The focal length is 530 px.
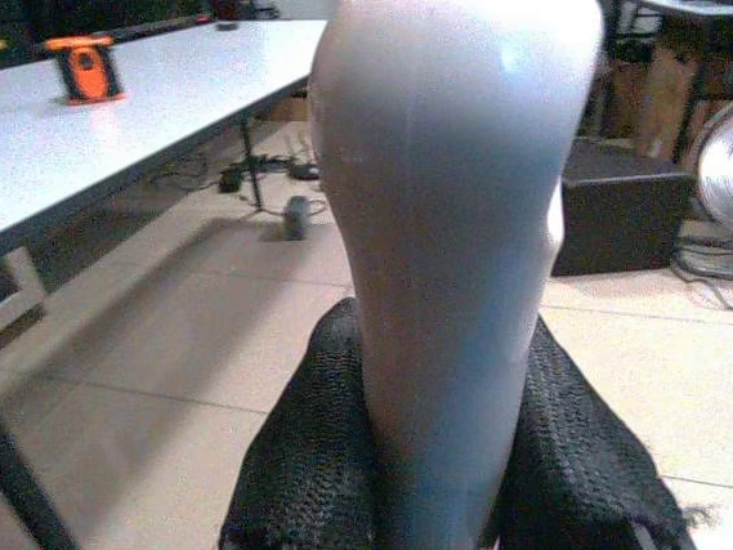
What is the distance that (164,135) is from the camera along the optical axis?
0.587 m

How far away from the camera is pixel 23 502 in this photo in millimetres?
491

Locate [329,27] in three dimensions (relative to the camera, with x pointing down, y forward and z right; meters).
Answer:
(-0.029, 0.062, -0.004)

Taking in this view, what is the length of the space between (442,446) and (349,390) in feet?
0.044

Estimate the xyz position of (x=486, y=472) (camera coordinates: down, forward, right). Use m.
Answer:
(0.023, 0.061, 0.014)

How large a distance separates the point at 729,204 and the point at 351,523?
162.7 centimetres

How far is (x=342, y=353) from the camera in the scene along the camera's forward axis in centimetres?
7.0

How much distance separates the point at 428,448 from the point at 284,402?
21 mm

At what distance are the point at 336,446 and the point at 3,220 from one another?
0.450 meters

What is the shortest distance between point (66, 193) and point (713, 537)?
997 mm

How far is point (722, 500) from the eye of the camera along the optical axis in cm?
85.0

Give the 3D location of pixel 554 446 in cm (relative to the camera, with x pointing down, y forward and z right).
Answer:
(2.0, 6.1, 2.2)

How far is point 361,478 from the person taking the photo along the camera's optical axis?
2.30 inches

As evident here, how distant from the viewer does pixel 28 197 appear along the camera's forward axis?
0.450 meters

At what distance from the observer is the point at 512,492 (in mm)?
65

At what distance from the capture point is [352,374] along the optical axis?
67mm

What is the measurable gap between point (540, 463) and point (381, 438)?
0.019 meters

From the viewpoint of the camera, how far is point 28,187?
47.2 cm
